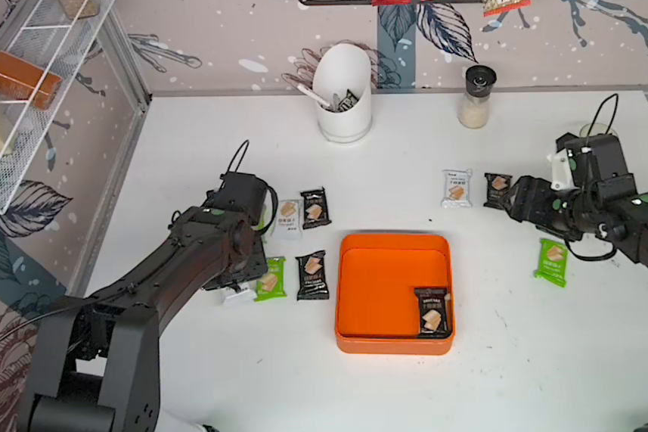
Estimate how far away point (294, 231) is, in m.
0.99
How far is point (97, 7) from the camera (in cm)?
91.6
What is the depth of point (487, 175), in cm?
107.1
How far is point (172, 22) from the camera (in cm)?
113.4
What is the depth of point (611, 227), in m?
0.61
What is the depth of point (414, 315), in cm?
88.2
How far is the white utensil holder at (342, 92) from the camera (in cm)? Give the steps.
Endpoints: (342, 43), (342, 141)
Actual size ≈ 19.6 cm
Size in the image = 141 - 43 = 98 px
Focal length ≈ 550 px
Distance = focal length * actual size / size in the image = 550 * 19.6 / 98 = 110.0 cm
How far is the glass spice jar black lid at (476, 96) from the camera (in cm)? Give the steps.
Endpoints: (471, 128), (482, 64)
Actual size ≈ 13.6 cm
Size in the image = sqrt((482 - 471)^2 + (128 - 64)^2) = 65 px
Distance = focal length * actual size / size in the image = 550 * 13.6 / 65 = 115.1 cm
